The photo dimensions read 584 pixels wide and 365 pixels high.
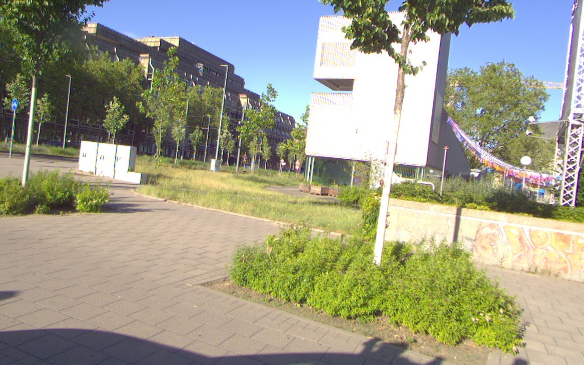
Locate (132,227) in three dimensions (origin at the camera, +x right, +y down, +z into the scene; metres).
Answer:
(-2.73, 0.75, 7.41)

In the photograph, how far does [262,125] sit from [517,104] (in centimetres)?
4812

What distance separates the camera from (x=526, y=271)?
8027 mm

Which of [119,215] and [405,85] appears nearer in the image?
[405,85]

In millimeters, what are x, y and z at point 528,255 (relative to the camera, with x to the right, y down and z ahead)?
(4115, 1217, 8043)

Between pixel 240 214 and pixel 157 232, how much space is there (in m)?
3.60

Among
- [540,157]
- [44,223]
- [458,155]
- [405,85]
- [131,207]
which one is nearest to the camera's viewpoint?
[405,85]

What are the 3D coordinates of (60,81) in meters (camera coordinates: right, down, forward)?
(-33.88, -14.25, 62.28)

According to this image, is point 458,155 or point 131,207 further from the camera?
point 458,155

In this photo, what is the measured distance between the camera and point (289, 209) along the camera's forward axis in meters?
12.0

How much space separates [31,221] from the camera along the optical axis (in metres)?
6.93

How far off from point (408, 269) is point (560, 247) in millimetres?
3453

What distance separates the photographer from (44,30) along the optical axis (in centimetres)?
836

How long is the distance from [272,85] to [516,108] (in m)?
42.8

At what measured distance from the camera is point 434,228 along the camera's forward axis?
28.6ft

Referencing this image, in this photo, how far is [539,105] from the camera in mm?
69024

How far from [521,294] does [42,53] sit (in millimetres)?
9238

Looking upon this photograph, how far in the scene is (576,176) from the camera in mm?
14387

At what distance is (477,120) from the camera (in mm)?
77429

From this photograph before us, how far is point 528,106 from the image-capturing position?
67.8m

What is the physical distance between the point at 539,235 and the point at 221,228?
5.66 m

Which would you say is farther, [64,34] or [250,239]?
[64,34]

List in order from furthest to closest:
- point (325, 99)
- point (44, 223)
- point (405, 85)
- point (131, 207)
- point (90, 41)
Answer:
point (325, 99)
point (131, 207)
point (90, 41)
point (44, 223)
point (405, 85)
